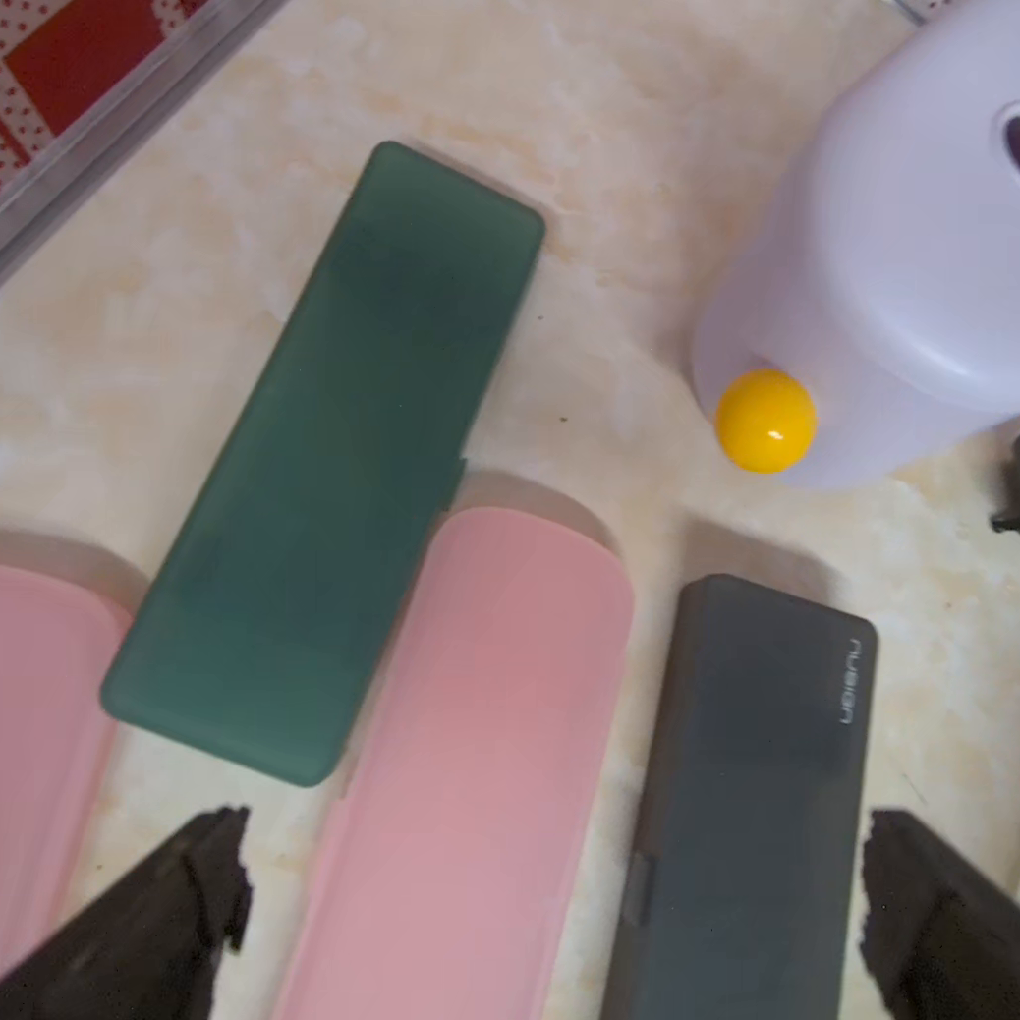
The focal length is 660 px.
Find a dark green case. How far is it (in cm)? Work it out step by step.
Location: (246, 661)
Edges: (206, 750), (487, 187)
Size in the image = √((487 - 206)² + (750 - 187)²) = 629 px
Actual size ≈ 19.4 cm
Depth = focal length · actual size / size in the image = 660 · 19.4 / 629 = 20.4 cm
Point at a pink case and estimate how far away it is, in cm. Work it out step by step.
Location: (416, 985)
Edges: (351, 779), (581, 844)
Size in the image = √((581 - 351)² + (844 - 779)²) = 239 px
Actual size ≈ 7.7 cm
Depth = focal length · actual size / size in the image = 660 · 7.7 / 239 = 21.3 cm
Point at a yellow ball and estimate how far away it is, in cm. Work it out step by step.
Location: (764, 416)
Edges: (729, 386), (801, 457)
Size in the image = √((801 - 729)² + (457 - 386)²) = 101 px
Actual size ≈ 3.0 cm
Depth = focal length · actual size / size in the image = 660 · 3.0 / 101 = 19.6 cm
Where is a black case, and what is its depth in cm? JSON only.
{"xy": [737, 894], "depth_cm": 21.0}
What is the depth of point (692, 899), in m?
0.207
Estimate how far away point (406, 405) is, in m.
0.222
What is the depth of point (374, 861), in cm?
21.0
